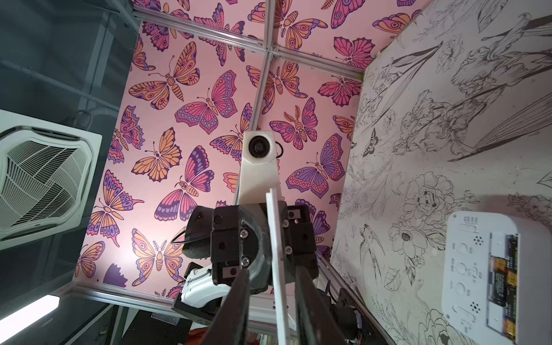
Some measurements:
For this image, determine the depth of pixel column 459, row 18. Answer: In camera coordinates, pixel column 459, row 18 has a depth of 14.9 inches.
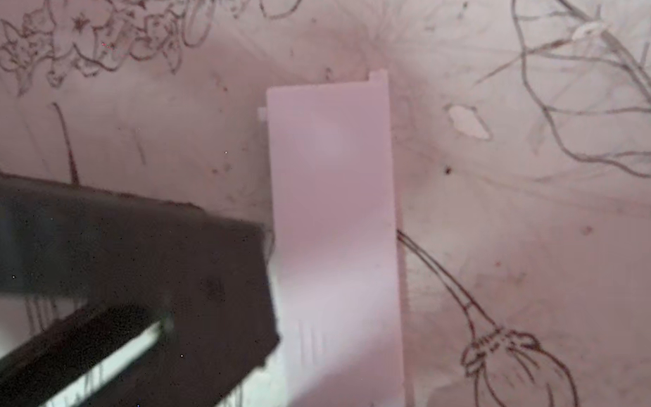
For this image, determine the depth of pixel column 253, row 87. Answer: In camera coordinates, pixel column 253, row 87 has a depth of 4.0 inches.
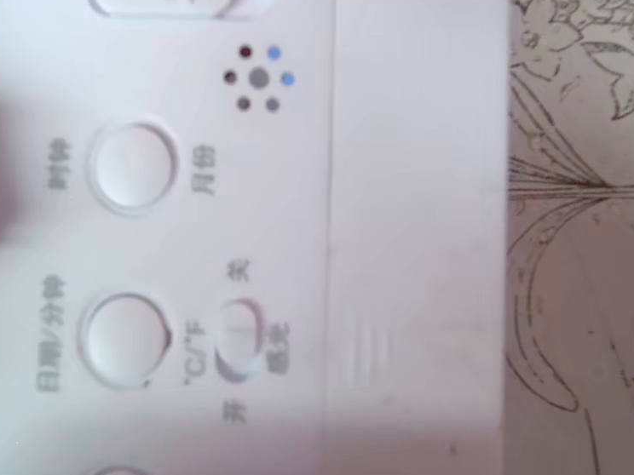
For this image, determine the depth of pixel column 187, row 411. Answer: In camera coordinates, pixel column 187, row 411 has a depth of 3.0 inches.
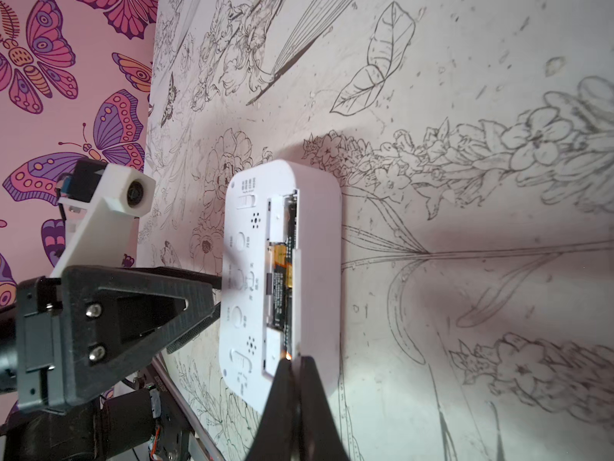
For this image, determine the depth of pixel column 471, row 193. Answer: In camera coordinates, pixel column 471, row 193 has a depth of 4.8 inches.
